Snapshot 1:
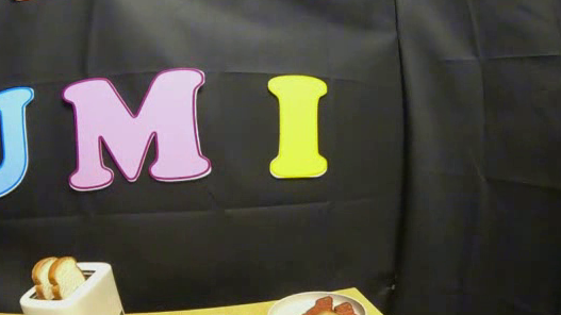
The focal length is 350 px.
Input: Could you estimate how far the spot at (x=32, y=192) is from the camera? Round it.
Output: About 27 inches
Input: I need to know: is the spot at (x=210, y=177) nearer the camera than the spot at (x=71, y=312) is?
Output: No
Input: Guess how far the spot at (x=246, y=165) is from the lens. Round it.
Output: About 35 inches
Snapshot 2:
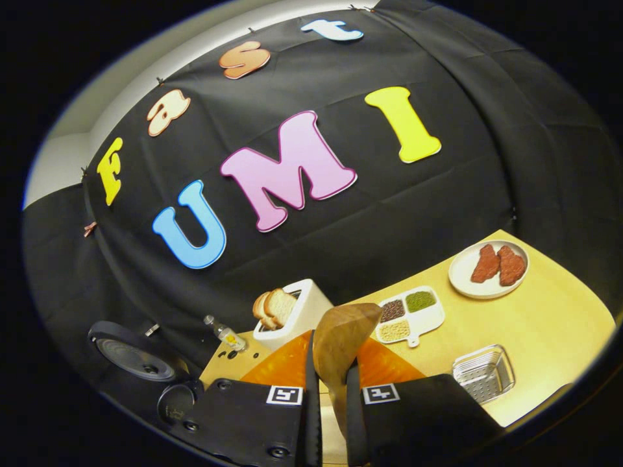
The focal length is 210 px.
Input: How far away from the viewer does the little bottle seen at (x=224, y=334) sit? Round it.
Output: About 23 inches
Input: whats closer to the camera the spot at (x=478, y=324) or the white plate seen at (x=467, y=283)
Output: The spot at (x=478, y=324)
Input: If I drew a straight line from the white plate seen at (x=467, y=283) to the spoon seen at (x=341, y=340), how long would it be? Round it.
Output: About 18 inches
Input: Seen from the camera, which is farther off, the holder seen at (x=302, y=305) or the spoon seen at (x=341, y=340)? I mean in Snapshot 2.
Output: The holder
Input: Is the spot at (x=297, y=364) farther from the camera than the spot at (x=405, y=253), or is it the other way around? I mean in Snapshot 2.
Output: The spot at (x=405, y=253)
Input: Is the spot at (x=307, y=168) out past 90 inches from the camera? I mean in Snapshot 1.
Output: No
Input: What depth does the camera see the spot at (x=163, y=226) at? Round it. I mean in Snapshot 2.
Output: About 27 inches
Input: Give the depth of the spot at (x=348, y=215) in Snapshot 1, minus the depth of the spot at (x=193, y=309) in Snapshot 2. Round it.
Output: 9 inches
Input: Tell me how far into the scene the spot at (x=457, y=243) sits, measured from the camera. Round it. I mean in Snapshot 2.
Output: About 25 inches
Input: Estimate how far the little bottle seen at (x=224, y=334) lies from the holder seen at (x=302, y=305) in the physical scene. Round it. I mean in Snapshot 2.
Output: About 15 inches
